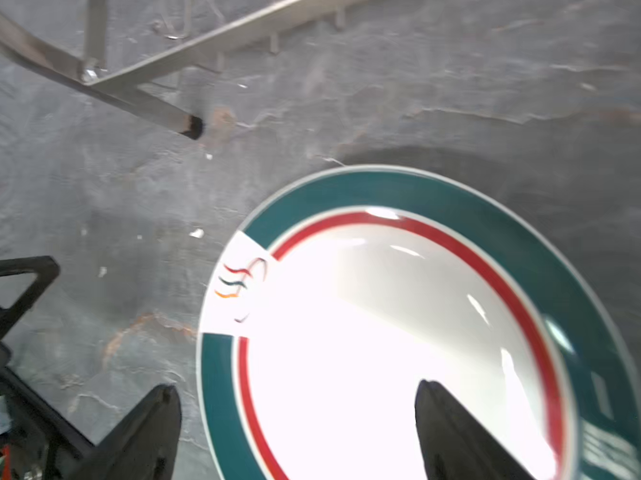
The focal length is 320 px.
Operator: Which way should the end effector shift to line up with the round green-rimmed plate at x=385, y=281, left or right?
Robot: Right.
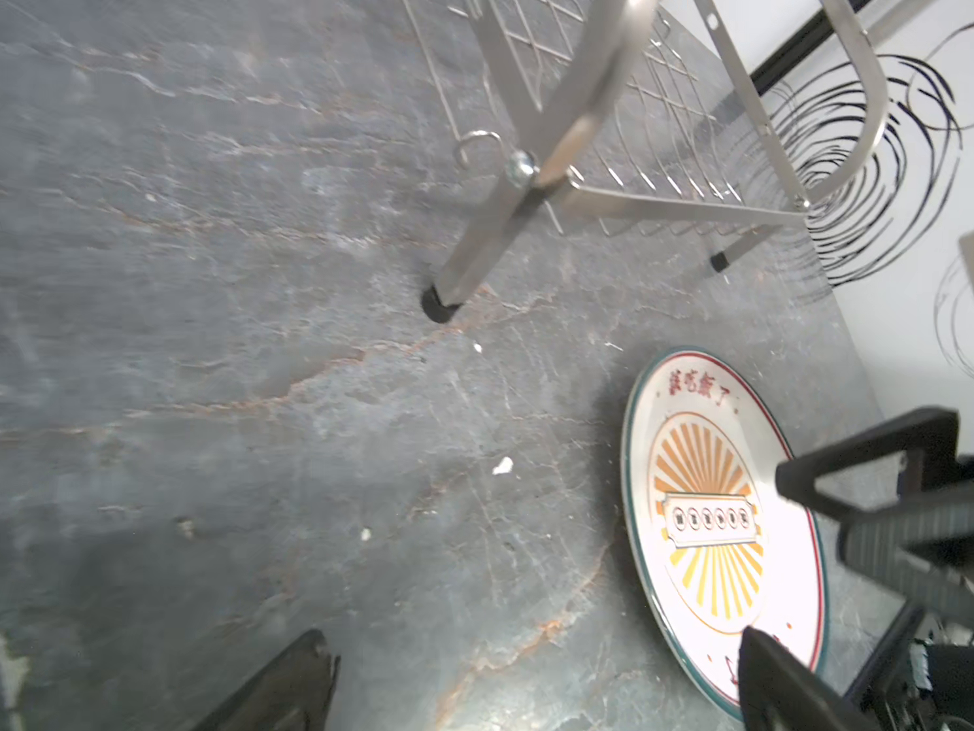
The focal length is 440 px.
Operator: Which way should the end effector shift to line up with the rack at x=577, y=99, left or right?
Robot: Right.
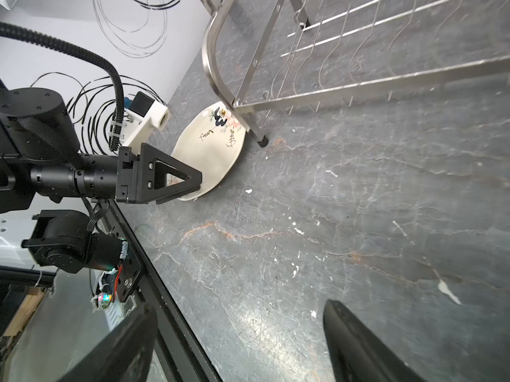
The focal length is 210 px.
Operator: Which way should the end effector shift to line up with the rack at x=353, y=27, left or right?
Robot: Right.
